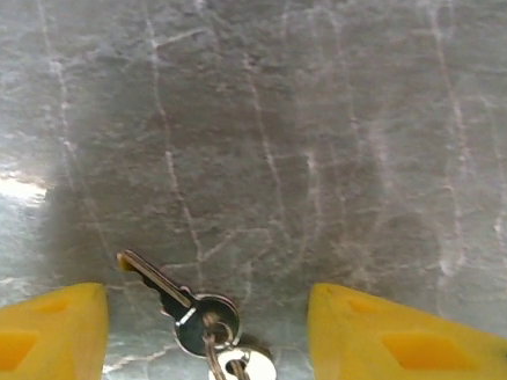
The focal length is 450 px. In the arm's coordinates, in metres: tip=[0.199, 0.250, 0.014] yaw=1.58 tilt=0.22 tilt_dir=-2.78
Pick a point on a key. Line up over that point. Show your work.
Key: pixel (167, 286)
Where the gripper would land: (209, 301)
Error right in the picture ≈ -0.008 m
Error up in the picture ≈ 0.003 m
Picture right, in the arm's axes = (cos(yaw), sin(yaw)) = (cos(1.58), sin(1.58)) = (-0.009, 1.000)
Picture up, in the arm's axes = (-sin(yaw), cos(yaw)) = (-1.000, -0.009)
Move = error right * picture right + error up * picture up = -0.008 * (-0.009, 1.000) + 0.003 * (-1.000, -0.009) = (-0.003, -0.008) m
Goal = tip + move = (0.199, 0.250) + (-0.003, -0.008) = (0.196, 0.242) m
Distance to move = sqrt((-0.003)^2 + (-0.008)^2) = 0.009 m
Lined up before the move (within 0.02 m)? 0.009 < 0.02, so yes
